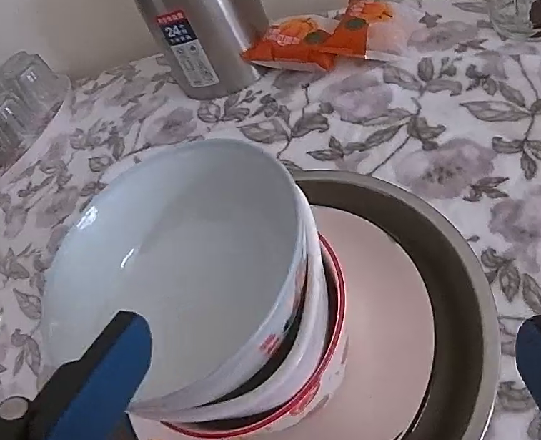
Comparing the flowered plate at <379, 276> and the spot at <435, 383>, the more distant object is the flowered plate at <379, 276>.
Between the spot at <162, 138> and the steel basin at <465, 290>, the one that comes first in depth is the steel basin at <465, 290>.
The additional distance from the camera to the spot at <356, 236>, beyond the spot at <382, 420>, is 2.4 inches.
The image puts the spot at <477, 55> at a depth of 14.5 inches.
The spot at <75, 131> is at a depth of 22.5 inches.
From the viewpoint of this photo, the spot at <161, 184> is 7.7 inches away.
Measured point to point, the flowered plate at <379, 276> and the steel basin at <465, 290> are 1.8 inches apart.
